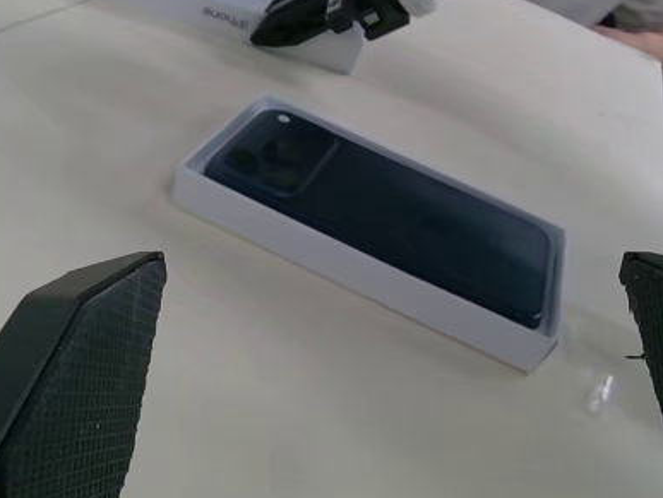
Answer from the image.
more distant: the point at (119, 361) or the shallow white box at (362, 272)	shallow white box at (362, 272)
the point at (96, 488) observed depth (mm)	78
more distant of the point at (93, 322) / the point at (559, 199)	point at (559, 199)
